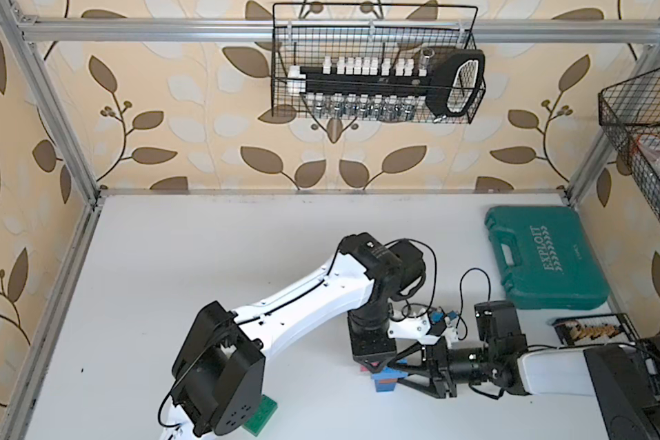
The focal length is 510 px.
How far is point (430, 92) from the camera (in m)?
0.856
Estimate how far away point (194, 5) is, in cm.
91.8
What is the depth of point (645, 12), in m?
0.918
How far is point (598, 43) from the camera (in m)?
0.963
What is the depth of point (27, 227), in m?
1.020
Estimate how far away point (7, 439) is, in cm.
91.5
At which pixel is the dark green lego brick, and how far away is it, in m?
(265, 408), 0.882 m
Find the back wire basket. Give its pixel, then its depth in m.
(303, 34), 0.926 m
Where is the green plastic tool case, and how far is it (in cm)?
(547, 258), 103.6 cm
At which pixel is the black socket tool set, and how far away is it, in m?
(437, 83), 0.848 m
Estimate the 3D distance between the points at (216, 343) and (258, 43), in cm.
62.3
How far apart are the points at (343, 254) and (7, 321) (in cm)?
68.9
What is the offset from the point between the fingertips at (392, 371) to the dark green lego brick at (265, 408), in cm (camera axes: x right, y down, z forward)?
-22.1, 6.4, -0.1
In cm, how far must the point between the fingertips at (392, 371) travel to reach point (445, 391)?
9.3
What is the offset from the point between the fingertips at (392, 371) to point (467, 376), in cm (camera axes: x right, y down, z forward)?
10.8, -0.8, -6.7
